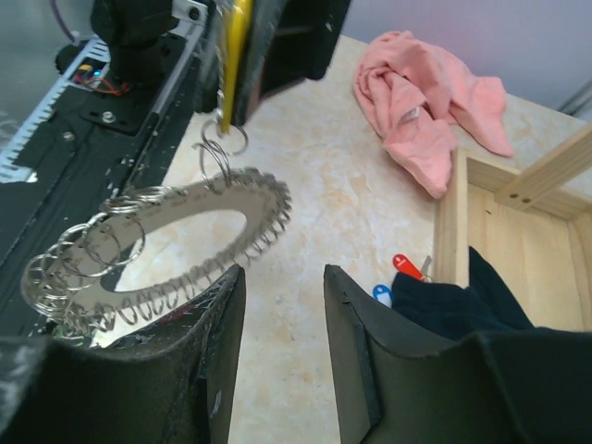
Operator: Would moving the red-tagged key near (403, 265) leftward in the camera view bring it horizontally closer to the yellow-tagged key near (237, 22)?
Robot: yes
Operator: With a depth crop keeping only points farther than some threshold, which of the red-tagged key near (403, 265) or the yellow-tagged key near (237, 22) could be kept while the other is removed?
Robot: the red-tagged key
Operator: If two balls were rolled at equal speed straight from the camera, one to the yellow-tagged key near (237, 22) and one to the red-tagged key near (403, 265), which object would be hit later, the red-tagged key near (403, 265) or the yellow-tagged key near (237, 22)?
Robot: the red-tagged key
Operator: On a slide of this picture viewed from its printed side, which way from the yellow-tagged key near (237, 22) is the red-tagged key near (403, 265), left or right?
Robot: right
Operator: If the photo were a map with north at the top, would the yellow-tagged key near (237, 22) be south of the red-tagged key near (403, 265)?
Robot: no
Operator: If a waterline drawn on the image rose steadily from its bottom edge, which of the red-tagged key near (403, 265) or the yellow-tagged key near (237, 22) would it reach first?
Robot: the red-tagged key
